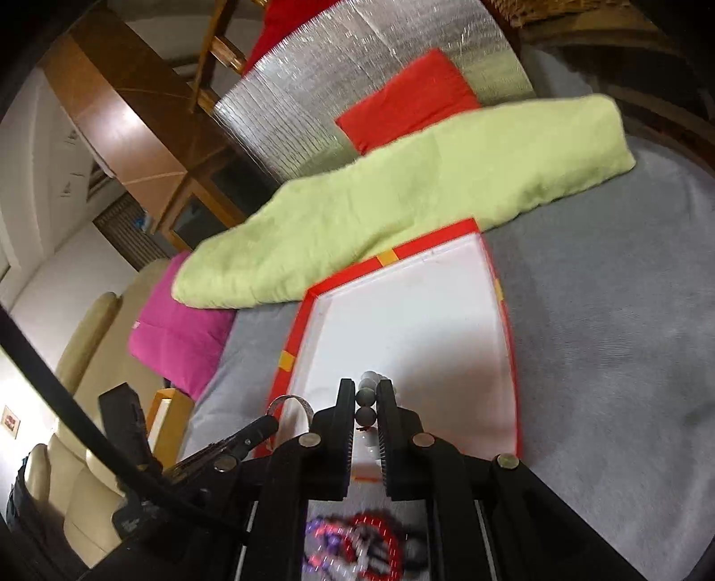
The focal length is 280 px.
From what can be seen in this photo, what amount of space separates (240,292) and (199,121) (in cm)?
93.9

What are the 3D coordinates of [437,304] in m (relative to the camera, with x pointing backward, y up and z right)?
(-0.275, 0.011, 0.077)

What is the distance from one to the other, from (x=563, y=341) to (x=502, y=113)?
32.3cm

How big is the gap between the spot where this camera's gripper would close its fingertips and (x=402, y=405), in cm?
10.9

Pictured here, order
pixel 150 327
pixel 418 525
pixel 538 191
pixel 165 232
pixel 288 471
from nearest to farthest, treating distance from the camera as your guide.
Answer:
1. pixel 288 471
2. pixel 418 525
3. pixel 538 191
4. pixel 150 327
5. pixel 165 232

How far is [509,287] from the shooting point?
237 millimetres

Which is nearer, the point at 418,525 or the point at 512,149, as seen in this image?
the point at 418,525

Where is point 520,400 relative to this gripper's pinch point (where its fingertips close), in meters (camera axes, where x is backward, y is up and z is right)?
(-0.039, -0.026, 0.114)

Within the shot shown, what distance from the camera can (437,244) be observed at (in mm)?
322

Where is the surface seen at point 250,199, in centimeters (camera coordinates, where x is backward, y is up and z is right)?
(-94.0, 44.8, -43.5)

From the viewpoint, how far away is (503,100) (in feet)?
1.764

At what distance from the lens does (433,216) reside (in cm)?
33.2

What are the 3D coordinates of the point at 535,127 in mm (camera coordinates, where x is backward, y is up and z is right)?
(-231, 234, 216)

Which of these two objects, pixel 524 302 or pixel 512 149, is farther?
pixel 512 149

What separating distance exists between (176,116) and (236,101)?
0.287 m

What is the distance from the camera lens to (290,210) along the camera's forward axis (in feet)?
1.842

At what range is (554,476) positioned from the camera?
4.69 inches

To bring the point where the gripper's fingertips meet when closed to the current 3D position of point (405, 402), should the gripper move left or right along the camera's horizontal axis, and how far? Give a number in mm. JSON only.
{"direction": "right", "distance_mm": 35}

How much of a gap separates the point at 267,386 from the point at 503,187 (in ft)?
1.358

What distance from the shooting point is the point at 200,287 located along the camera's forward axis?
494 millimetres

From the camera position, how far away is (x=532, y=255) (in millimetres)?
240

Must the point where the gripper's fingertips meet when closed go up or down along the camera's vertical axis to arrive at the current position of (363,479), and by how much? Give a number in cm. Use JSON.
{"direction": "down", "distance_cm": 9.0}

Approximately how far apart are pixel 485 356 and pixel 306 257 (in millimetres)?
299

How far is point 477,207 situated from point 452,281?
0.104 m

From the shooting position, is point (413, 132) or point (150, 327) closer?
point (150, 327)

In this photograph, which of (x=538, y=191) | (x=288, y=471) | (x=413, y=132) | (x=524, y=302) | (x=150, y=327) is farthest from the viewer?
(x=413, y=132)

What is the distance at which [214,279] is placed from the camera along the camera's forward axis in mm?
478
